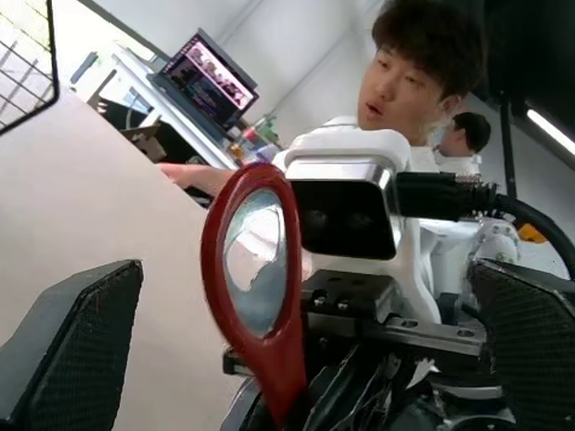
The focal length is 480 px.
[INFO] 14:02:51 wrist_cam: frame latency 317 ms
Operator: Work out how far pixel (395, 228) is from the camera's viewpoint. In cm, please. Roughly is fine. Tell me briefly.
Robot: About 17 cm from the camera.
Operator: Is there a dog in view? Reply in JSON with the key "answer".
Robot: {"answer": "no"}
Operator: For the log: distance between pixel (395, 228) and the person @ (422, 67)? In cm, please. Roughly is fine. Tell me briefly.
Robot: 78 cm or so.
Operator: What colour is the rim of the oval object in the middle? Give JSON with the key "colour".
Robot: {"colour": "red"}
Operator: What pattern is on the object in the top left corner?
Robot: It has a grid of thin dark wires or lines.
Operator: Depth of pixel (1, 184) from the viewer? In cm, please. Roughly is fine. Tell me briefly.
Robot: Depth: 29 cm.
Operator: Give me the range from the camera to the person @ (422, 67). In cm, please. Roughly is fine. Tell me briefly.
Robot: Close to 87 cm.
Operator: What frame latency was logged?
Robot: 317 ms
